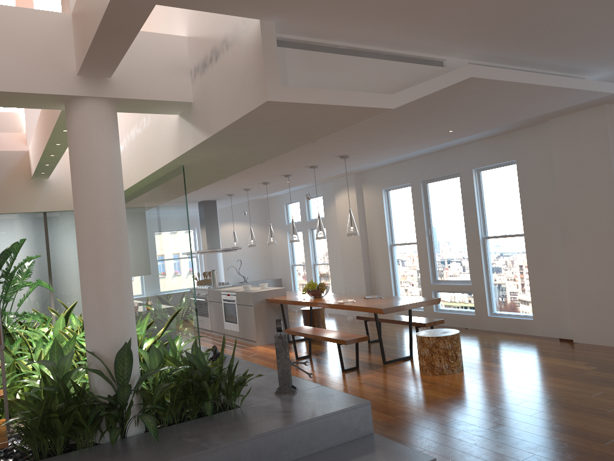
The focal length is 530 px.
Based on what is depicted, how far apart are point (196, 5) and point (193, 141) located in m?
1.35

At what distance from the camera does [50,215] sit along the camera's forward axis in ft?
23.8

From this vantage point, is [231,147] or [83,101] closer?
[83,101]

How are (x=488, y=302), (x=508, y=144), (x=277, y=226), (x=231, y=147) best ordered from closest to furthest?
(x=231, y=147), (x=508, y=144), (x=488, y=302), (x=277, y=226)

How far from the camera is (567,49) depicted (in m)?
3.86

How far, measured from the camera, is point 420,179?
8611 mm

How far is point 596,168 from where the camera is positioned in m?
6.02

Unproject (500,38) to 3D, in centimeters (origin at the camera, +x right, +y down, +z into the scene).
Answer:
(128, -126, 350)

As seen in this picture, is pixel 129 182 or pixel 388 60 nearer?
pixel 388 60

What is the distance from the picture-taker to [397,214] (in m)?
9.32

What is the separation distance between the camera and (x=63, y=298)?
726 centimetres

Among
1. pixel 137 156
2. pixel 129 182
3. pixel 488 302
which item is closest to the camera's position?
pixel 137 156

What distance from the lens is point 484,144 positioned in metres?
7.48

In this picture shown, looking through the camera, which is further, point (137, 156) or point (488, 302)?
point (488, 302)

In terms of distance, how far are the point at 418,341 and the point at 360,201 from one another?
4.61 metres

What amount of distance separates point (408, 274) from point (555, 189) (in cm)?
313

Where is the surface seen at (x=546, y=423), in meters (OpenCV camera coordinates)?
(1.77, 1.42, 3.92)

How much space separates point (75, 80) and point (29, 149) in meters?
4.20

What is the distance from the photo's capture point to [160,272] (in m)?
5.37

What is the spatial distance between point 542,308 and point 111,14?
6.21 meters

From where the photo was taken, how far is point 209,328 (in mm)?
9943

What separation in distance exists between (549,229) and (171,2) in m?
5.68

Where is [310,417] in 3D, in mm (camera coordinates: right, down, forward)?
(25, 1207, 3435)
